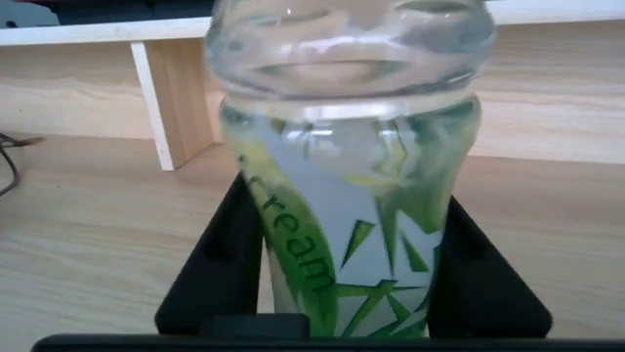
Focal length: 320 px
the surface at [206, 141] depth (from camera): 47.9 centimetres.
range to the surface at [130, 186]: 37.8 centimetres.
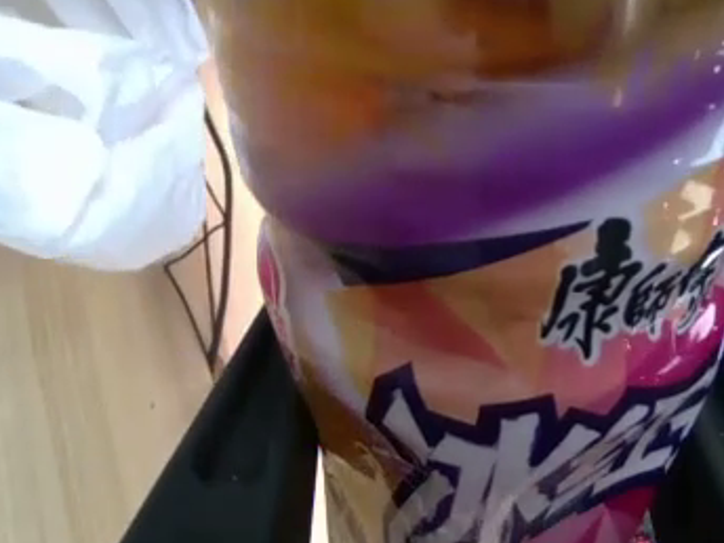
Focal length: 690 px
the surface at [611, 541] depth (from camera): 8.8 centimetres.
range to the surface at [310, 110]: 6.1 centimetres.
